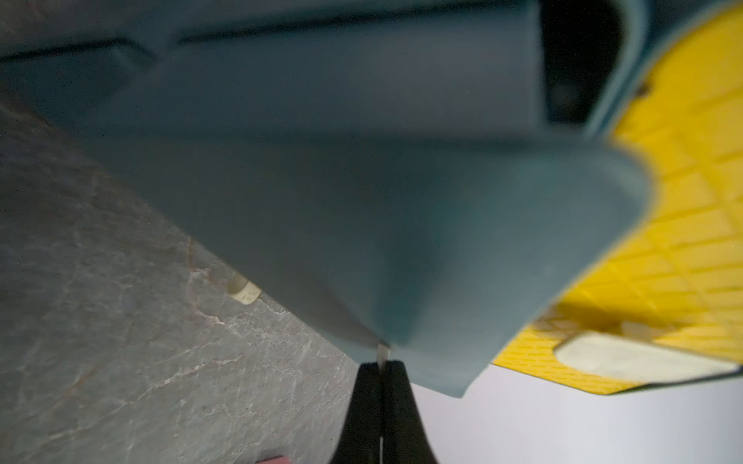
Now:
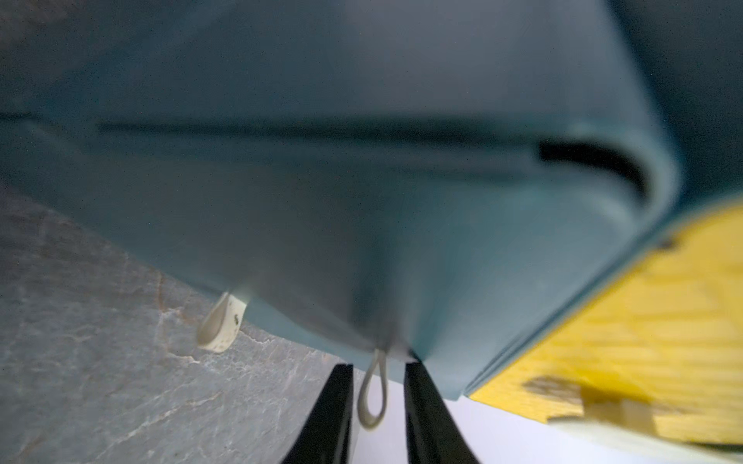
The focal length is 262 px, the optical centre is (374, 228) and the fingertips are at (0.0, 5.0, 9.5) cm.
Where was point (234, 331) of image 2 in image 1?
[255, 294]
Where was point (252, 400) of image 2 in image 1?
[270, 368]
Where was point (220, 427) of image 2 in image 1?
[242, 389]
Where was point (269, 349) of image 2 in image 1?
[285, 320]
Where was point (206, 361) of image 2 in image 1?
[229, 323]
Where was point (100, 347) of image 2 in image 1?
[140, 296]
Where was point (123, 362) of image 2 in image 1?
[159, 313]
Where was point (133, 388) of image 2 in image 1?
[168, 339]
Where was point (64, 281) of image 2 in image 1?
[111, 231]
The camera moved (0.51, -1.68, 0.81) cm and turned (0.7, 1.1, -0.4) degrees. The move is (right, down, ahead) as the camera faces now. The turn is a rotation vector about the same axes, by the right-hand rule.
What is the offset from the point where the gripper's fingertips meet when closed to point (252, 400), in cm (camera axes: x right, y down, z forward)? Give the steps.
Match in image 1: (270, 368)
Lens distortion: small
With the camera's turn undone = (270, 368) rotated by (-0.7, -1.1, 0.4) degrees = (262, 373)
Disparity in y = 373 − 400 = -27 px
Pixels from centre = 373 − 228 = 145 px
Depth = (focal length × move down − pixels from centre × move ahead) / disparity = (262 × (-1.68) − 145 × 0.81) / (-27) = (-440.16 − 117.45) / (-27) = -557.61 / (-27) = 20.7 cm
Right of the camera ≈ -9.7 cm
Down from the camera ≈ 12.9 cm
From the fingertips = (right, down, depth) − fingertips = (-9.7, 12.9, 20.7) − (0.0, 5.0, 9.5) = (-9.7, 7.9, 11.2) cm
Between the fingers? no
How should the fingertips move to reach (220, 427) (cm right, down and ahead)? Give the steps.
Match in image 1: (242, 389)
Lens distortion: small
With the camera's turn undone = (242, 389) rotated by (-0.7, -1.1, 0.4) degrees = (233, 394)
Disparity in y = 394 − 427 = -33 px
Pixels from centre = 394 − 228 = 166 px
Depth = (focal length × move down − pixels from centre × move ahead) / disparity = (262 × (-1.68) − 166 × 0.81) / (-33) = (-440.16 − 134.46) / (-33) = -574.62 / (-33) = 17.4 cm
Right of the camera ≈ -10.3 cm
Down from the camera ≈ 12.5 cm
From the fingertips = (right, down, depth) − fingertips = (-10.3, 12.5, 17.4) − (0.0, 5.0, 9.5) = (-10.3, 7.5, 7.9) cm
Between the fingers? no
